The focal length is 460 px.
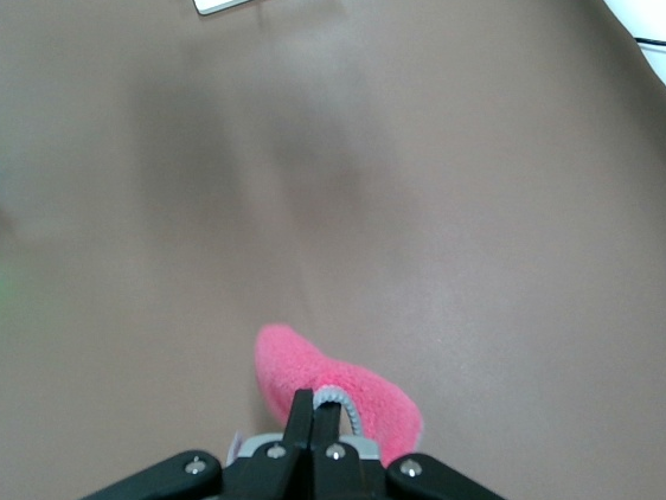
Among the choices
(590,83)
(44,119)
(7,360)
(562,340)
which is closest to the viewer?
(562,340)

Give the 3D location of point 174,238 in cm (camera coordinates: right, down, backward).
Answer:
(-20.3, -1.4, -59.8)

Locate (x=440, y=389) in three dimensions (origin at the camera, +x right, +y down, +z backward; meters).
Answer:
(0.117, 0.151, -0.493)

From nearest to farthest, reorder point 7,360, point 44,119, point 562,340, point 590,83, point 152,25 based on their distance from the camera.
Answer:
point 562,340
point 7,360
point 590,83
point 44,119
point 152,25

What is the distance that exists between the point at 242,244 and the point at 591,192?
448mm

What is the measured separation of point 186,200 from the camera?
24.38 inches

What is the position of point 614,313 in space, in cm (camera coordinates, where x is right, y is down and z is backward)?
(32.0, 7.2, -50.6)

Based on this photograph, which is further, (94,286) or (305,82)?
(305,82)

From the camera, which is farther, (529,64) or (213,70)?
(213,70)

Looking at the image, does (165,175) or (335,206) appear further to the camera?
(165,175)

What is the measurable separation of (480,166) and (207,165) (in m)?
0.369

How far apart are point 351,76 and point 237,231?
28.9 centimetres

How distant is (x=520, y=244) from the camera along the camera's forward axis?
0.549 m

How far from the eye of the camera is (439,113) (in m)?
0.637

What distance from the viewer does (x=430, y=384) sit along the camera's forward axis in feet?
1.625

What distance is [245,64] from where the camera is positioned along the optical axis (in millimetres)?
706

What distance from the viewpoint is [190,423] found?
505mm

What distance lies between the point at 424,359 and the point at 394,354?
3.4 centimetres

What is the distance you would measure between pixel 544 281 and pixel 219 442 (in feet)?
1.339

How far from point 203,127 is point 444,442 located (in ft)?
1.710

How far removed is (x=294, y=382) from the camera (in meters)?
0.198

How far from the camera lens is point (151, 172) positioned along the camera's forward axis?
644 mm

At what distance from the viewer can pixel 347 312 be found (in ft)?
1.761
